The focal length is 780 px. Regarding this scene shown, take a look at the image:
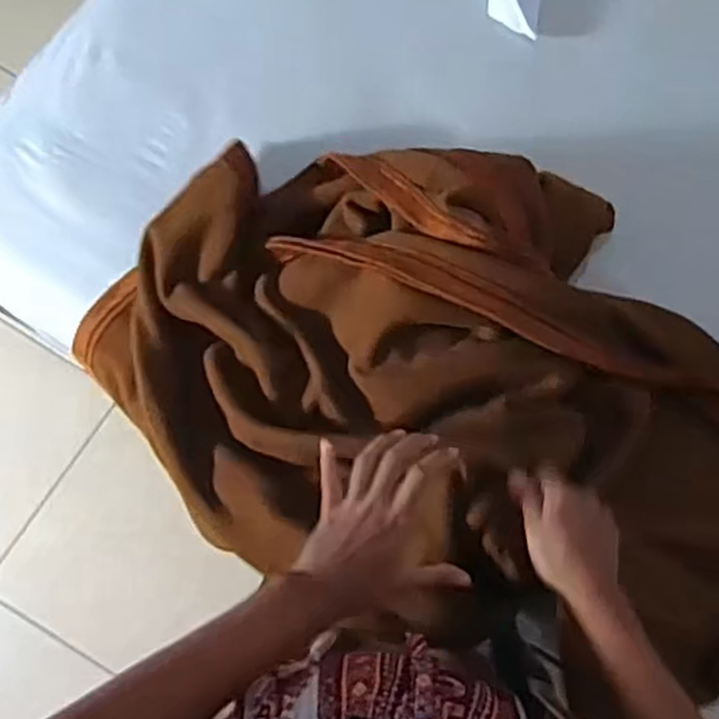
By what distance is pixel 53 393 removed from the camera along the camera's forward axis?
1702 millimetres

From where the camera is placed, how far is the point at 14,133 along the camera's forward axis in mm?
971

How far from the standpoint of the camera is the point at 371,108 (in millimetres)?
952

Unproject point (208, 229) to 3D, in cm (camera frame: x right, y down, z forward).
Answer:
(-14.5, -12.8, 83.2)

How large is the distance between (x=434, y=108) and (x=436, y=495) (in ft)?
1.713

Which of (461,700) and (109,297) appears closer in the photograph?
(461,700)

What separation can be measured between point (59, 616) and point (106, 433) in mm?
325

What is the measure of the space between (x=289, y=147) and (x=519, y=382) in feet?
1.253

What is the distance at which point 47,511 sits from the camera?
4.896 ft

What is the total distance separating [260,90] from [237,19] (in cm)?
9.1

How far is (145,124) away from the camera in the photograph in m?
0.954

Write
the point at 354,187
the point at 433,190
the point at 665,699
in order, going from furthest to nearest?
the point at 354,187 → the point at 433,190 → the point at 665,699

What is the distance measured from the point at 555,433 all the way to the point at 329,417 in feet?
0.702

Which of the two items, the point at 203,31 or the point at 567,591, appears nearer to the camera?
the point at 567,591

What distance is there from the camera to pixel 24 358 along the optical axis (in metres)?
1.683

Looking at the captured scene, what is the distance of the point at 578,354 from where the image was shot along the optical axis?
727mm

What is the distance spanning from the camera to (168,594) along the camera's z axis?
4.485 feet

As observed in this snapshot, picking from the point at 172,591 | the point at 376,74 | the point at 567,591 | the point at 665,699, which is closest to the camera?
the point at 665,699

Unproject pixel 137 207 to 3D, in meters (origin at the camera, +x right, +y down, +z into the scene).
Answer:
(-0.240, -0.166, 0.939)

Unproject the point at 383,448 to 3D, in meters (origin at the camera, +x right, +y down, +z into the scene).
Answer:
(0.020, 0.068, 0.586)

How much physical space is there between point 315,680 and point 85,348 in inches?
22.11

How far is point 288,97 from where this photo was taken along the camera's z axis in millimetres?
966

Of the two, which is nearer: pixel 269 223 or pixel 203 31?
pixel 269 223
